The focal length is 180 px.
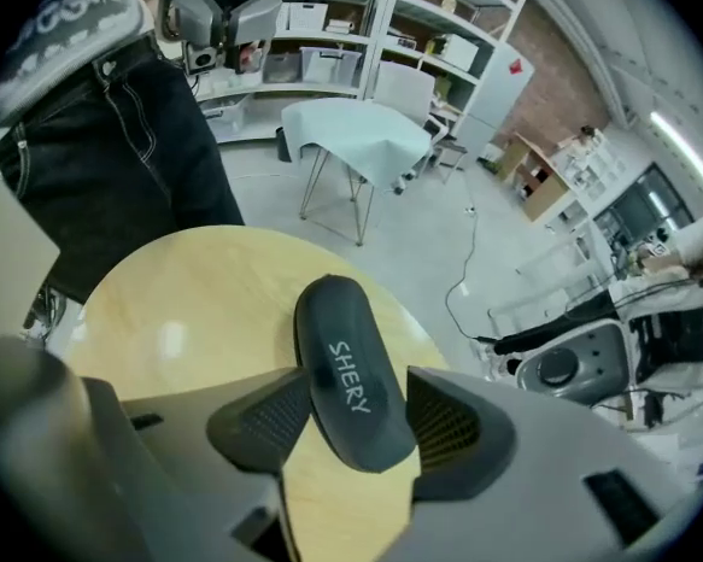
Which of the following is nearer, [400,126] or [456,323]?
[400,126]

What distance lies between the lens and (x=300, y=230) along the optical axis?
1.10m

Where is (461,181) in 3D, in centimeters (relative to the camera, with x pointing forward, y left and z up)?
(174.7, -126.0, 114.6)

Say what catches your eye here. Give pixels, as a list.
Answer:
- glasses case (339,359)

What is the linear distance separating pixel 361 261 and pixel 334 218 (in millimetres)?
359

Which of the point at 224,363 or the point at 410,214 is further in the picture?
the point at 410,214

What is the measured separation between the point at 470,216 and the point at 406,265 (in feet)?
3.26

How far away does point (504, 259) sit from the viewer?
1.32 metres

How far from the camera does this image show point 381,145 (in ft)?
1.69

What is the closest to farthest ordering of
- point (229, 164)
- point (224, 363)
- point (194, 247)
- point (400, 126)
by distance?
point (224, 363) → point (194, 247) → point (400, 126) → point (229, 164)

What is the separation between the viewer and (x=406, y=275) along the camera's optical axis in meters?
1.09

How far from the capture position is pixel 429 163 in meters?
1.72

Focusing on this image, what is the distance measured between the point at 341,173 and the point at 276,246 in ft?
4.86

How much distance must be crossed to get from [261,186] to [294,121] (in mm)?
821

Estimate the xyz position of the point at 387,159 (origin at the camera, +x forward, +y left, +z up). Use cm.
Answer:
(55.8, -12.4, 42.3)

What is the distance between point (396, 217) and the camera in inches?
50.40

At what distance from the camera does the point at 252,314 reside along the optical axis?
6.86 inches

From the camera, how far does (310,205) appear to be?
1.20 meters
